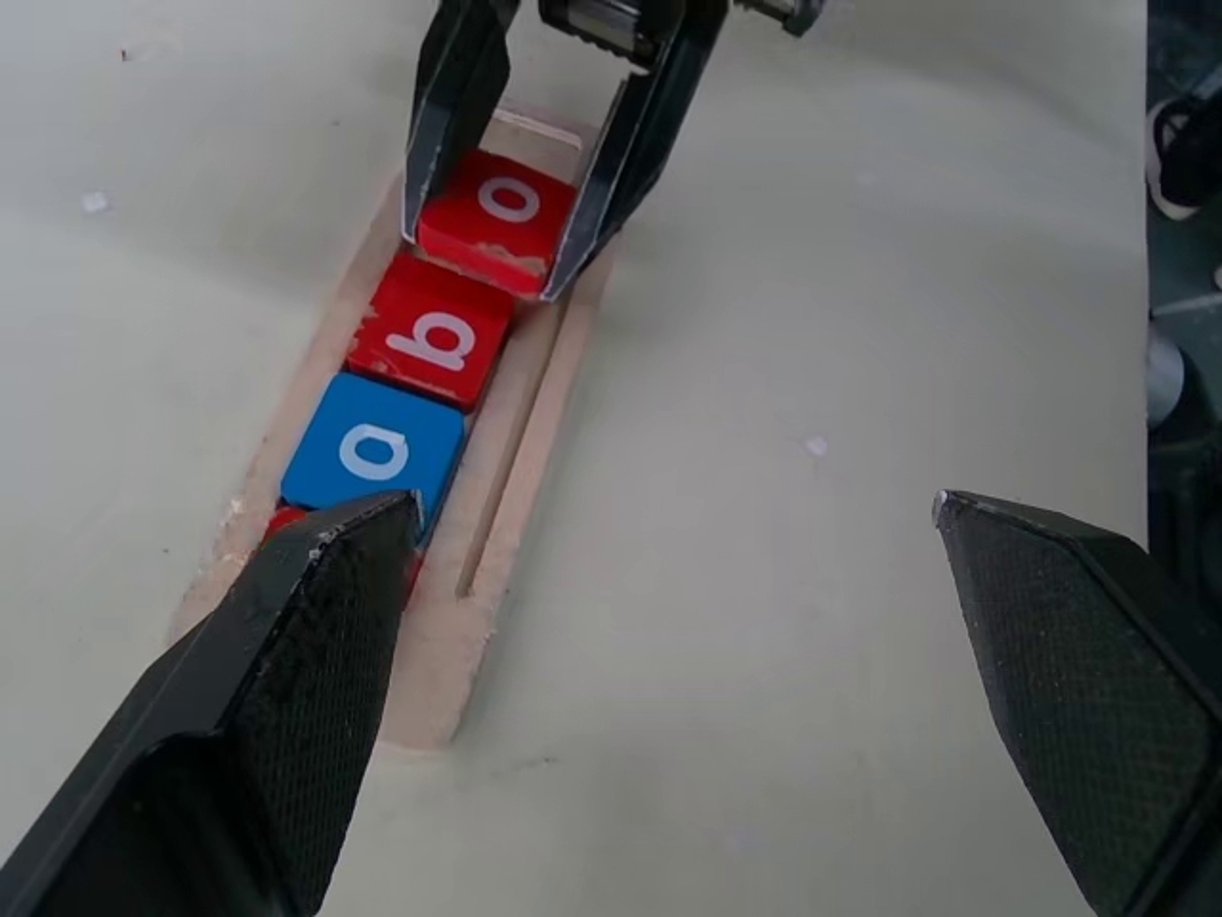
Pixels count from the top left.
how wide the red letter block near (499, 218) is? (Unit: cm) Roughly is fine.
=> 3 cm
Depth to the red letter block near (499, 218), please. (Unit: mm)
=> 173 mm
